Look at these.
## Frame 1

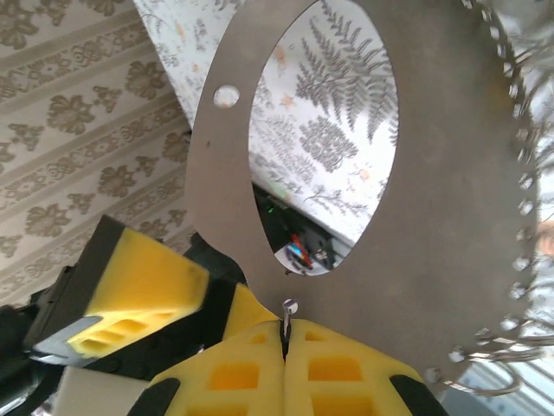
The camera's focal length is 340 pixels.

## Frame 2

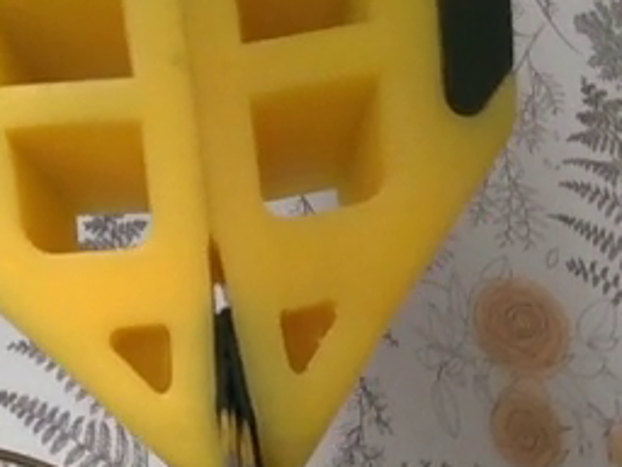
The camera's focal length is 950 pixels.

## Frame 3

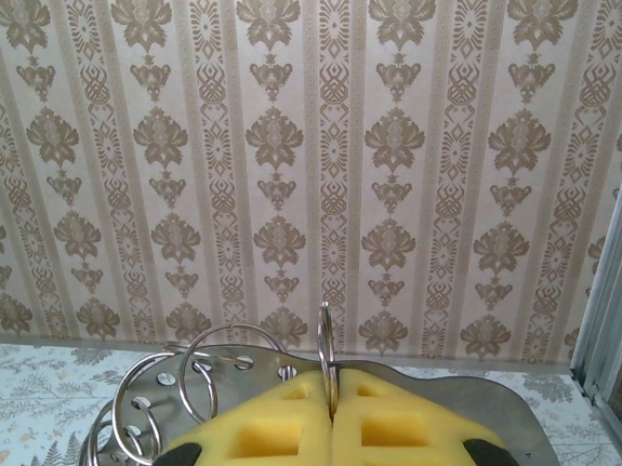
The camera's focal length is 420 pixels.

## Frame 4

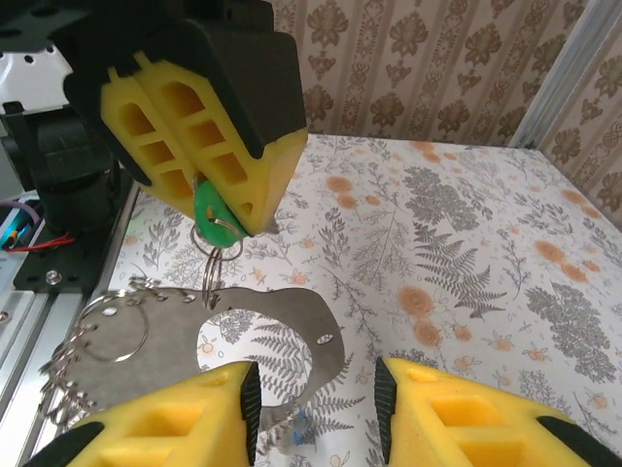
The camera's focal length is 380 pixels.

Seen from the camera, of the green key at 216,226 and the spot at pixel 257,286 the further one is the spot at pixel 257,286.
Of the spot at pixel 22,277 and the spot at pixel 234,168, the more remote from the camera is the spot at pixel 22,277.
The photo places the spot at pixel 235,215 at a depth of 0.126 m.
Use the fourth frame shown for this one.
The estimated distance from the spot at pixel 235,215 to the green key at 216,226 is 0.010 m.
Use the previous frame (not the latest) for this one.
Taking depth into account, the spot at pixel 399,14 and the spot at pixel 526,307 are 0.401 m apart.
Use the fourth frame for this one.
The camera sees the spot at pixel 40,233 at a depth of 0.418 m.
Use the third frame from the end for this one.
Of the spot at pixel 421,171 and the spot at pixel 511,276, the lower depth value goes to the spot at pixel 421,171.
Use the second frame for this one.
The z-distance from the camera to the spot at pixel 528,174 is 0.398 m.
